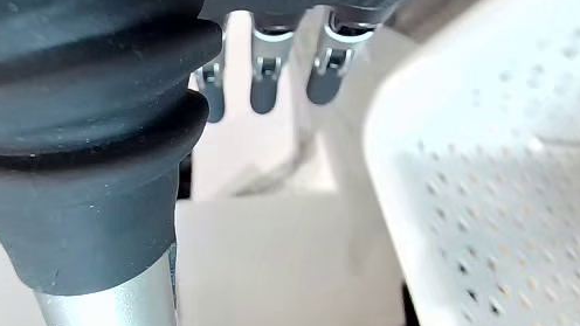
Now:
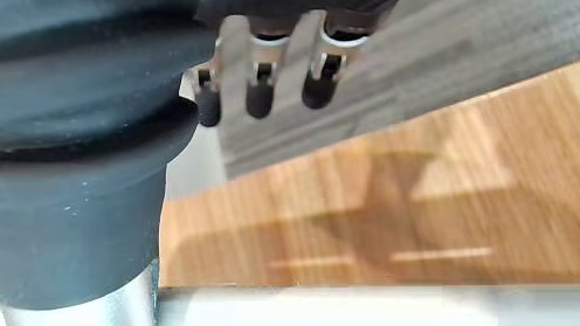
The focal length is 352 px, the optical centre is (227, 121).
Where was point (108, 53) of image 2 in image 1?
moved
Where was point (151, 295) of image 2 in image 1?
on the gripper
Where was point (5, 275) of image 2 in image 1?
on the gripper
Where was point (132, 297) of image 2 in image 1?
on the gripper
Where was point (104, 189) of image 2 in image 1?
on the gripper
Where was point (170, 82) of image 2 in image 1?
on the gripper
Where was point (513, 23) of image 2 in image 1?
out of view
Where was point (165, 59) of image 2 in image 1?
on the gripper
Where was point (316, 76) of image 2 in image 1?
on the gripper
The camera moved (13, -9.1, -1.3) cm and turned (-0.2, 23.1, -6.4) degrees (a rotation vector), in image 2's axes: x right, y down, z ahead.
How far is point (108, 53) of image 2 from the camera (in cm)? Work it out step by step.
Match in image 1: it moved, so can't triangulate
Estimated depth ≈ 5.0 cm
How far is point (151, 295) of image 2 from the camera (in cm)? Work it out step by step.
Match in image 1: it moves with the camera, so can't triangulate
Estimated depth ≈ 8.9 cm
